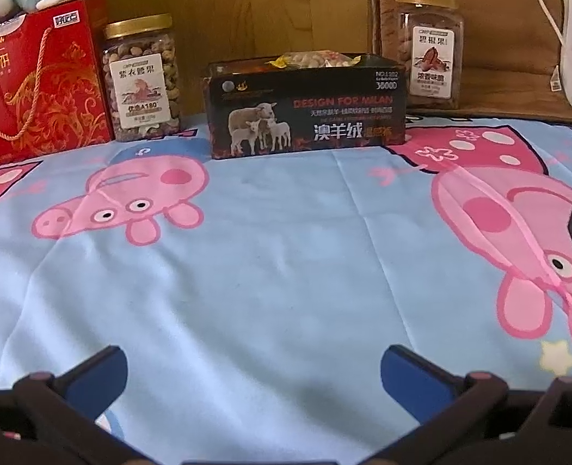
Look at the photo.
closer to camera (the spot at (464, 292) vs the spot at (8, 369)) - the spot at (8, 369)
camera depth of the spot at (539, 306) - 20.8 cm
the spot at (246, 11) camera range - 52.0 cm
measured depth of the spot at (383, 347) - 19.4 cm
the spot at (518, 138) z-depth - 41.6 cm
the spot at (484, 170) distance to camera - 34.5 cm
